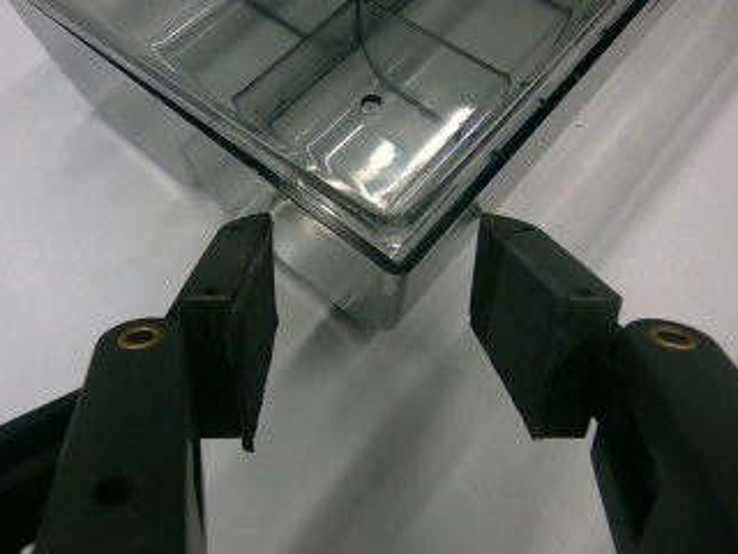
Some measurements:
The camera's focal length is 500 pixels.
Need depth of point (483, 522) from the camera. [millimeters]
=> The camera is 106 mm from point (483, 522).
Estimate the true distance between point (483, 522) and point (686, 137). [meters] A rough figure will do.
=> Best guess: 0.12 m.
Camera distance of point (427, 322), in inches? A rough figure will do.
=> Somewhere near 5 in.
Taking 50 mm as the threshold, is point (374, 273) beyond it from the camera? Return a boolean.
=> true
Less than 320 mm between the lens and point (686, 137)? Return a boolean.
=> true
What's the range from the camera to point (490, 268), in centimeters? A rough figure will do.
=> 9 cm from the camera.
